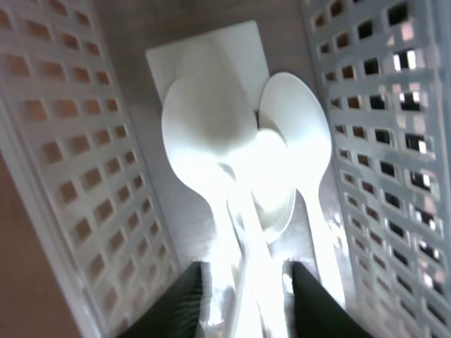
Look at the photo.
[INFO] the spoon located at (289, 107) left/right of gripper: Right
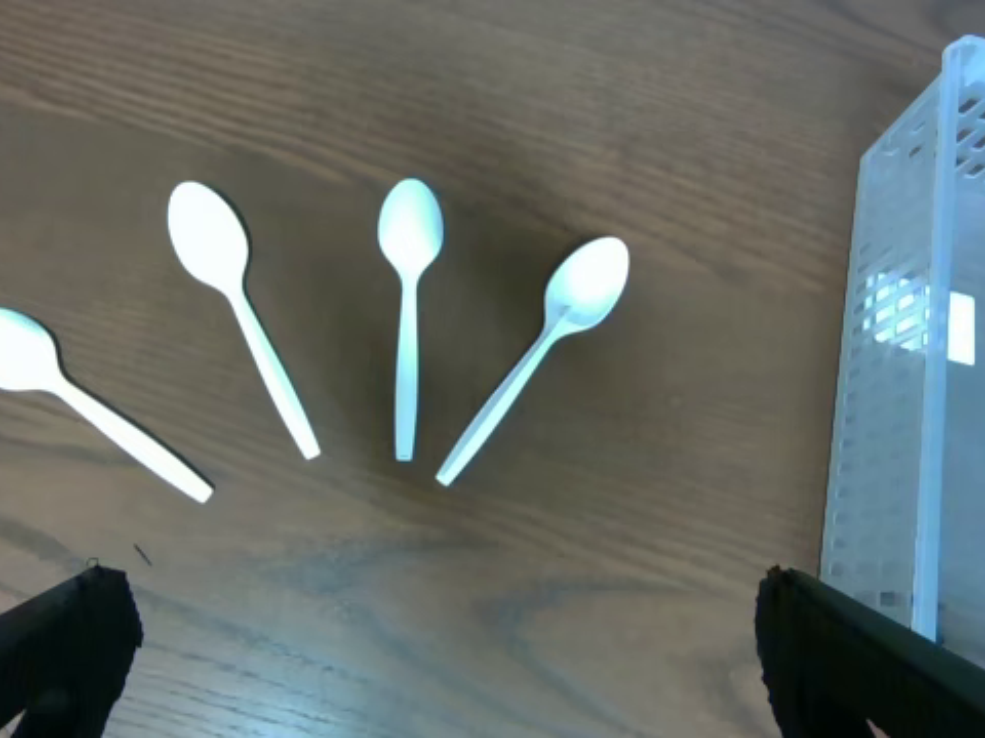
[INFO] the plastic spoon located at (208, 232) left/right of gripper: Left
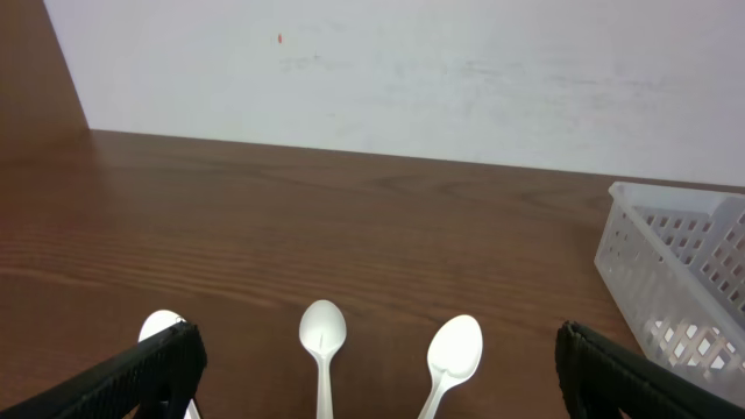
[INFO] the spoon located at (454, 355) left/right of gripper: Right
